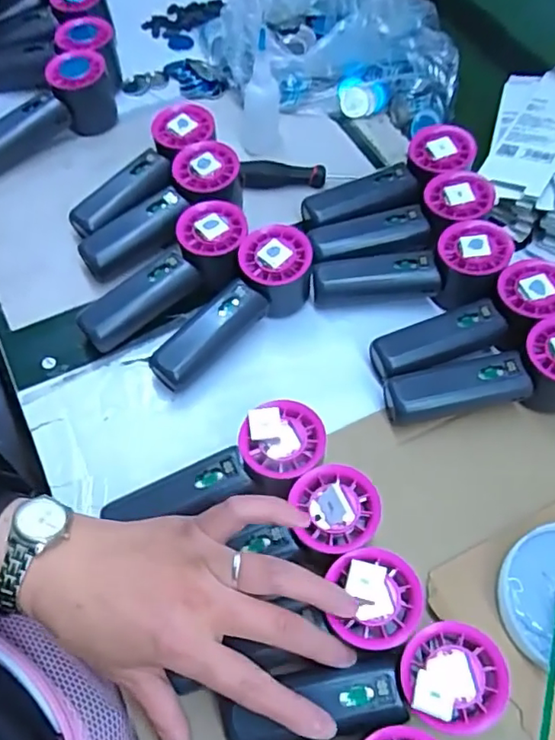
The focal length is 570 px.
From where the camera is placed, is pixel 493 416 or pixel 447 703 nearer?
pixel 447 703

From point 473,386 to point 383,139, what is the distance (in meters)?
0.34

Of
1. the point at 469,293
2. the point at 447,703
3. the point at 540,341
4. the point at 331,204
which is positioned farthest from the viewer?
the point at 331,204

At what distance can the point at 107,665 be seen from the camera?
0.28 m

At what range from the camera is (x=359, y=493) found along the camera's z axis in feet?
1.16

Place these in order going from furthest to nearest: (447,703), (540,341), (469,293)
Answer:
(469,293) → (540,341) → (447,703)

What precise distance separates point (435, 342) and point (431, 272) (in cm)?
6.6

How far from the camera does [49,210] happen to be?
0.56m

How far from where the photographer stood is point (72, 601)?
0.28 meters

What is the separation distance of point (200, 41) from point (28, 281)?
1.248 feet

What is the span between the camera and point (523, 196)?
0.53 m

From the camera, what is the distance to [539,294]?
44.9 centimetres

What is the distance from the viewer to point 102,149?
61.7cm

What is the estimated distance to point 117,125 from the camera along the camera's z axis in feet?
2.08

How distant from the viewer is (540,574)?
0.37 m

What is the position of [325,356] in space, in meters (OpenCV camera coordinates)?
(0.039, -0.008, 0.472)

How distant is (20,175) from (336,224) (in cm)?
31.7

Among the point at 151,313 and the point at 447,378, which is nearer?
the point at 447,378

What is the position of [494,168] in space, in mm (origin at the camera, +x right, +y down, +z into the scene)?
(196, -178, 551)

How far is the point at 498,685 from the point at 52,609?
0.24 m

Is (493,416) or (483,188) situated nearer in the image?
(493,416)

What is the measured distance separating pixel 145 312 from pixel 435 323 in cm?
23.1

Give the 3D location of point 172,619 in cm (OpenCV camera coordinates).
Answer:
(-5.3, 12.7, 27.4)
